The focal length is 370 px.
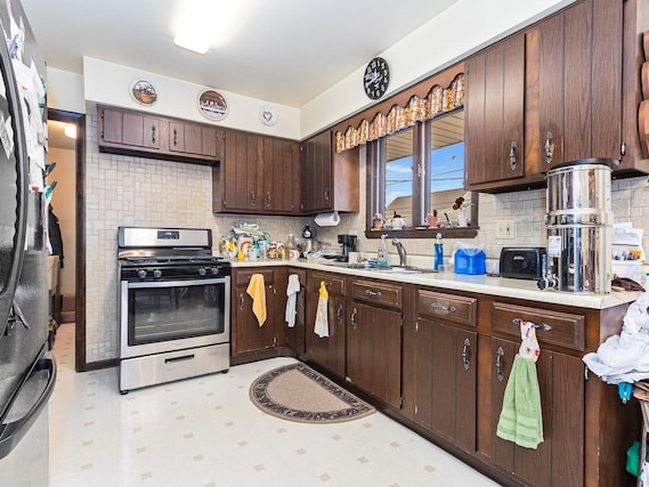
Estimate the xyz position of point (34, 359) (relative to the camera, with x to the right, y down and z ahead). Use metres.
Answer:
(-0.93, 0.38, 1.21)

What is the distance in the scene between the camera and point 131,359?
2.84 m

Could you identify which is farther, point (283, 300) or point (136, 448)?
point (283, 300)

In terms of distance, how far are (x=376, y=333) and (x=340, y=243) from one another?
1.42 meters

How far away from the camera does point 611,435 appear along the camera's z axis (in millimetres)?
1386

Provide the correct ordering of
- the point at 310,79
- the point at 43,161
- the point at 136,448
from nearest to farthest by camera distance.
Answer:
the point at 43,161 < the point at 136,448 < the point at 310,79

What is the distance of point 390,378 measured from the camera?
7.52 feet

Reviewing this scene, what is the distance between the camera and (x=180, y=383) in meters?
2.98

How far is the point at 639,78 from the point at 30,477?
268 cm

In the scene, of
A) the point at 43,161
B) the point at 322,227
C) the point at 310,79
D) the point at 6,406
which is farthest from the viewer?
the point at 322,227

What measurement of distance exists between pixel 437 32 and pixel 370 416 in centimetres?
255

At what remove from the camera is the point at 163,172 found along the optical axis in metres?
3.64

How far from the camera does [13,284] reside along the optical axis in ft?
2.62

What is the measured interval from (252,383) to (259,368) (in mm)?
340

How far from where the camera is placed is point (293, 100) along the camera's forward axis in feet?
12.8

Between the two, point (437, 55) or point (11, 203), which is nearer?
point (11, 203)

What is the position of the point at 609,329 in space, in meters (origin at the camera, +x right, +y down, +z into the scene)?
(1.10, 0.33, 1.38)

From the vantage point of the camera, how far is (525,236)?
2169 mm

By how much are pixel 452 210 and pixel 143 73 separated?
289cm

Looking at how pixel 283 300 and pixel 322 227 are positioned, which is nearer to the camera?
pixel 283 300

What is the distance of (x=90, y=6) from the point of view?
2.36 meters

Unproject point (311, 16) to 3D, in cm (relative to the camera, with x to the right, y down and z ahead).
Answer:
(-8, -150, 241)

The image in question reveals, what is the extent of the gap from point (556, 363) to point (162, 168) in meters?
3.55
